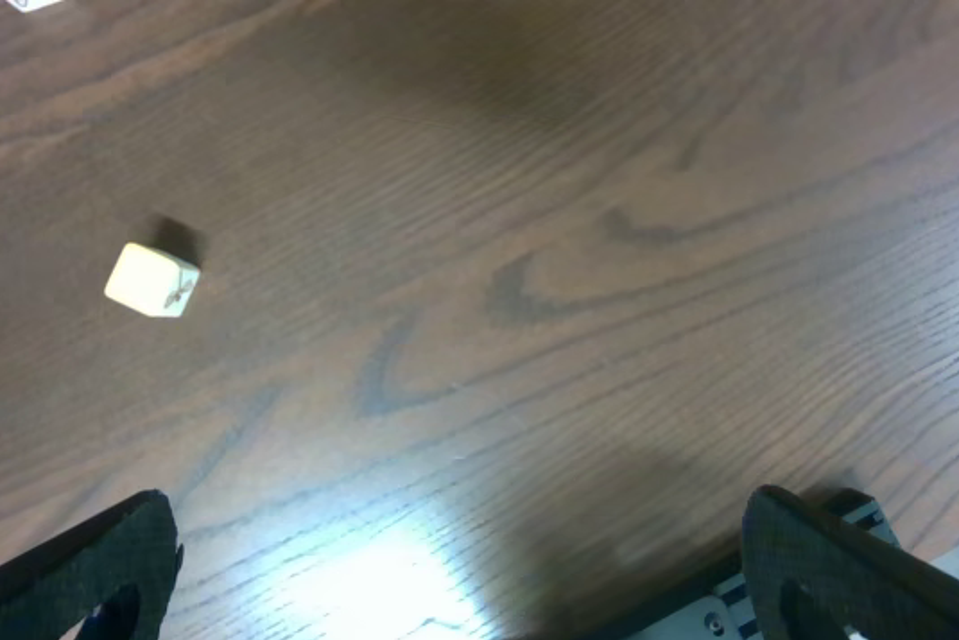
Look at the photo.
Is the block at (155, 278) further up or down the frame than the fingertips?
up
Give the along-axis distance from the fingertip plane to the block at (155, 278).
20.6 cm
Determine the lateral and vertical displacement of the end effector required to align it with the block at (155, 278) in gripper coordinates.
15.3 cm left and 3.3 cm down
